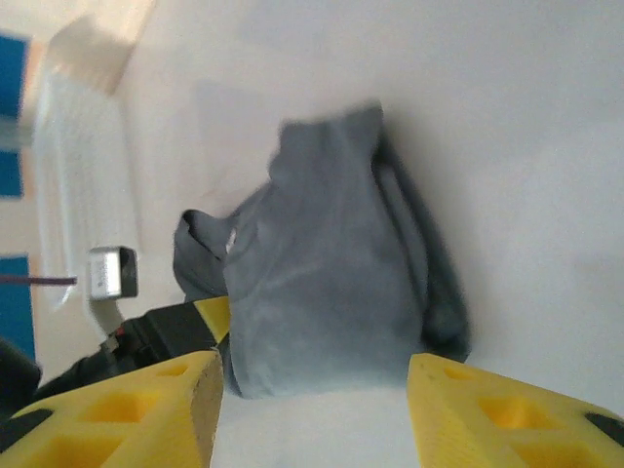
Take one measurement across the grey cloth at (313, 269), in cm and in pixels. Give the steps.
Physical size ≈ 13.6 cm
Edges: (269, 172), (366, 385)
Apparent size = √((366 - 269)² + (385 - 172)²) = 234 px
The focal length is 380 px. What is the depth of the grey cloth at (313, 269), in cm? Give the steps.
Distance from the camera = focal length · physical size / apparent size = 380 · 13.6 / 234 = 22.1 cm
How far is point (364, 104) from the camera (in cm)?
23.7
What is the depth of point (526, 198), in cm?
16.8
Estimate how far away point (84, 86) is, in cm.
57.9
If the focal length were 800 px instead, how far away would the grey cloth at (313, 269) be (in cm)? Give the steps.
Distance from the camera = focal length · physical size / apparent size = 800 · 13.6 / 234 = 46.5 cm
